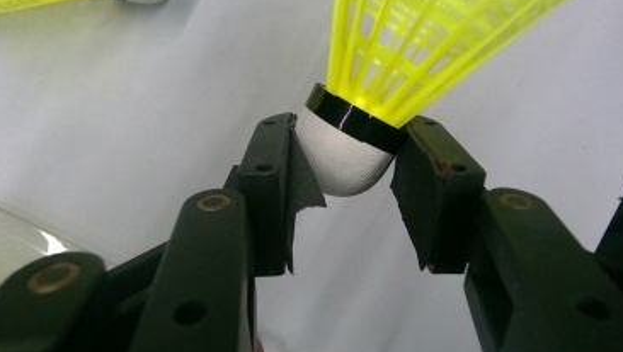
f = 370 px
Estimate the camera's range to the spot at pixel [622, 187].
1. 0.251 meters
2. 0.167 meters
2.
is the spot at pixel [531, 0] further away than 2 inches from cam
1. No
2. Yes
2.
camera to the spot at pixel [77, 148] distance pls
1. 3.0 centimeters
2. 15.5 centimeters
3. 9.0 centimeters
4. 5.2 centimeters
2.
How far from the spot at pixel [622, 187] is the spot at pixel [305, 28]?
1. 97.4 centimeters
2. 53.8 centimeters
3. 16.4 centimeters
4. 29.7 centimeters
3.
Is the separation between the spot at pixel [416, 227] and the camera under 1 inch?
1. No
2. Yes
1.
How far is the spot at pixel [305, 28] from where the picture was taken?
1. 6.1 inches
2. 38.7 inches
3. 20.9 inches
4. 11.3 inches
1.
